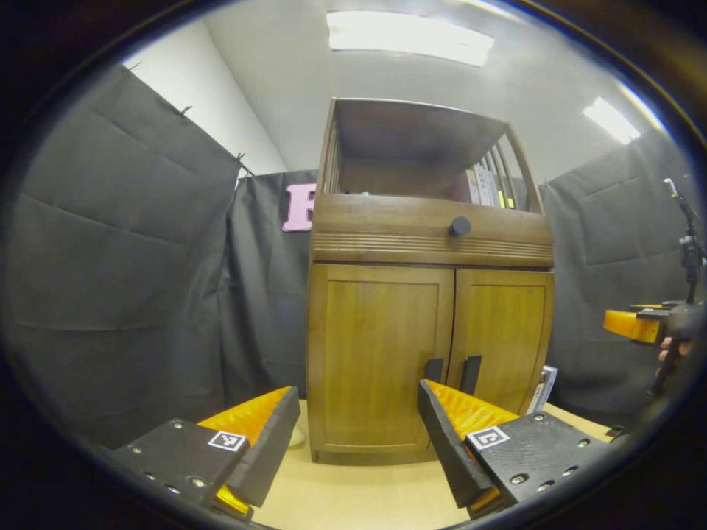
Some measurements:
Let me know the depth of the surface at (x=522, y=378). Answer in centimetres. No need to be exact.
28 centimetres.

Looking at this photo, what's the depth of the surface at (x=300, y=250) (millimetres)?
1314 millimetres.

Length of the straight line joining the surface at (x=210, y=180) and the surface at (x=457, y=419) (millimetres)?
1575 millimetres.

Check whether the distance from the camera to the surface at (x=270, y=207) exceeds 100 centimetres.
Yes.

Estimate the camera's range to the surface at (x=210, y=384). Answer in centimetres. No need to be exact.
98 centimetres.

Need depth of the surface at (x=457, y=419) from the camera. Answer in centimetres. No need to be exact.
7 centimetres.

